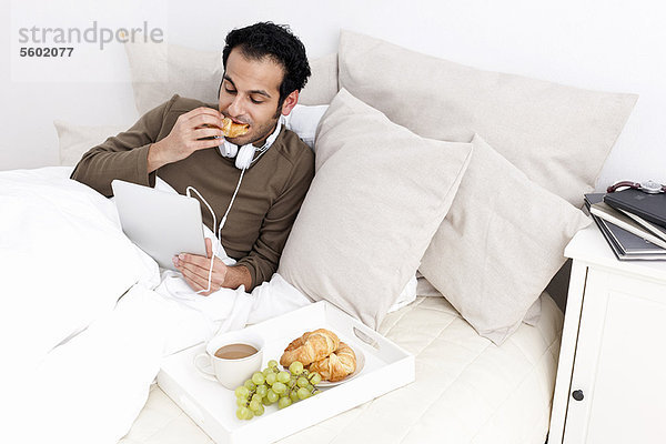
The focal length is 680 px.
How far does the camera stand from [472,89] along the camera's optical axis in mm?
1737

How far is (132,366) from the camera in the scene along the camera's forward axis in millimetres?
1242

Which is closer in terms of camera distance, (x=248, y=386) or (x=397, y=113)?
(x=248, y=386)

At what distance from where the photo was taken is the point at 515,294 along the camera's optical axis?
60.0 inches

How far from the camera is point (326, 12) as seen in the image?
2.20 m

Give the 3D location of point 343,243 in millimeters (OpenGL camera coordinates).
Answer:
(24, -50, -1554)

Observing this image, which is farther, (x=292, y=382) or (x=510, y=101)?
(x=510, y=101)

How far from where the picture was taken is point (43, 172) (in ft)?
6.08

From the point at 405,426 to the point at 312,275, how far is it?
1.53ft

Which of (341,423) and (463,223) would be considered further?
(463,223)

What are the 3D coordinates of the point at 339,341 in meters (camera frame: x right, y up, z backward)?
(0.01, -0.25, -1.40)

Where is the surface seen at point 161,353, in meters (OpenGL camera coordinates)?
(-0.34, -0.26, -1.32)

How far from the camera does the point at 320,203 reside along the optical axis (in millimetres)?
1618

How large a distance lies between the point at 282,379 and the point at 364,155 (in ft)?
2.01

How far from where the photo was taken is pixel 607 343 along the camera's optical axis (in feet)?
4.61

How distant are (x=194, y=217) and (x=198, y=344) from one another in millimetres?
277

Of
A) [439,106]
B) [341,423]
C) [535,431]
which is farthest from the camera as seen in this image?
[439,106]

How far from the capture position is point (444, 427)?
4.11ft

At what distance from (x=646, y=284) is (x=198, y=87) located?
1.47 metres

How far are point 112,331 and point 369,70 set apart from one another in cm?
105

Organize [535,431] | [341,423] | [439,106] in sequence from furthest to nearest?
[439,106] > [535,431] > [341,423]

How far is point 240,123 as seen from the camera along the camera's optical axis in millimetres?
1738

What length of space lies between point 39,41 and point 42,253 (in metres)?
1.85
